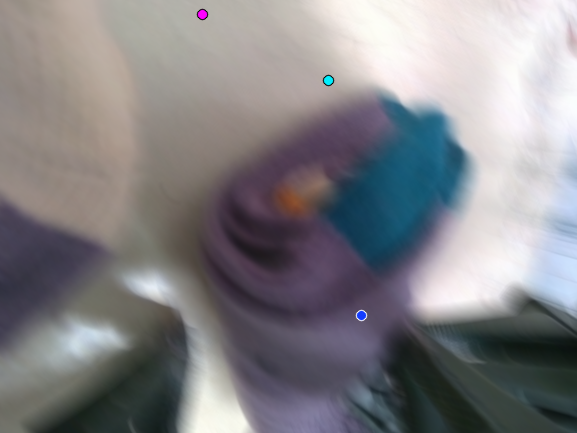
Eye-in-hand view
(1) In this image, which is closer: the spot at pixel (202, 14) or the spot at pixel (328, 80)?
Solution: The spot at pixel (202, 14)
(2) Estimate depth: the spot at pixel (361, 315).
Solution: 0.077 meters
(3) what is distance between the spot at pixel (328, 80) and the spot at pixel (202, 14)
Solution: 0.046 meters
